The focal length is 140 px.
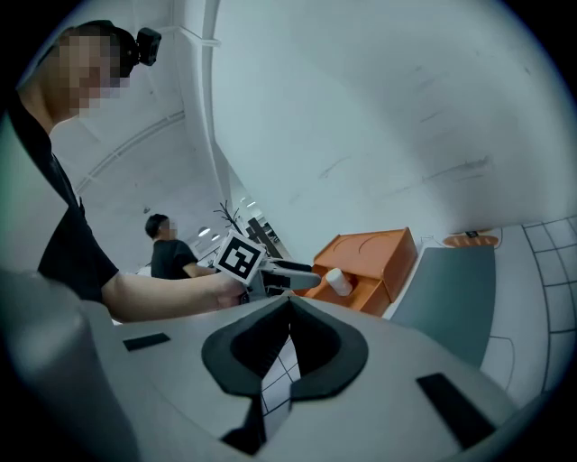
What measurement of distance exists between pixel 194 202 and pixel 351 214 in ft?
19.236

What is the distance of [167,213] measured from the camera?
394.0 cm

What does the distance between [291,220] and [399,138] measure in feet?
2.476

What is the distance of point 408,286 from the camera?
0.656 ft

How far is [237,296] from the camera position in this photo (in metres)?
0.221

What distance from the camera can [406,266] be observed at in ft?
0.740

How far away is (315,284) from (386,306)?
5.62 inches

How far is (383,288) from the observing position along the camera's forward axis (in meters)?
0.202

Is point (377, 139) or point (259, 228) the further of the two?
point (259, 228)

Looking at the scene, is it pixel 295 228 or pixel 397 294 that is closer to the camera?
pixel 397 294

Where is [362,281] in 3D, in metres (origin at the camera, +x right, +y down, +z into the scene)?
(0.175, 0.125, 0.293)

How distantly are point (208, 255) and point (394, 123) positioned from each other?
7968 millimetres

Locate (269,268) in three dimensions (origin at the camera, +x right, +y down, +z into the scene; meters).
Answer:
(-0.036, 0.067, 0.230)

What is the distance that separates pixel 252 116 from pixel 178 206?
530.5 cm

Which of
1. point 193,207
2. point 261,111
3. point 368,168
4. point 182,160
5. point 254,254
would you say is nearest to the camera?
point 254,254

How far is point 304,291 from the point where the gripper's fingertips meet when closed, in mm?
309

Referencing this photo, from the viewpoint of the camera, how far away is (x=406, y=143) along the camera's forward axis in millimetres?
213

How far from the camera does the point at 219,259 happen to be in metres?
0.195

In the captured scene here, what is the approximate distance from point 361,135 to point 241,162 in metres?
1.012

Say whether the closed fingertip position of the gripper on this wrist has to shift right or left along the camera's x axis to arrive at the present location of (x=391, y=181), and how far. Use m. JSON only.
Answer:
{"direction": "right", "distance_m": 0.270}

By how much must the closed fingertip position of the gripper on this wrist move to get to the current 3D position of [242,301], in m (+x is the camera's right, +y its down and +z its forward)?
(-0.078, 0.078, 0.117)

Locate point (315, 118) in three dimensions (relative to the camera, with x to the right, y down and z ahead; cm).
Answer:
(7.7, -34.2, 34.9)

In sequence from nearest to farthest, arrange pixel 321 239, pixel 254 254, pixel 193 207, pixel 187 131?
pixel 254 254 < pixel 321 239 < pixel 187 131 < pixel 193 207

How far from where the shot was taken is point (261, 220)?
5108mm

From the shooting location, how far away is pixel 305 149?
462 mm

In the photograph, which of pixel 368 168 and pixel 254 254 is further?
pixel 368 168

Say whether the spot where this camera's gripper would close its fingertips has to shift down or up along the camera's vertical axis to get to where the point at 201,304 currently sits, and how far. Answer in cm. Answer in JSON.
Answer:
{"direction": "down", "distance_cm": 8.3}
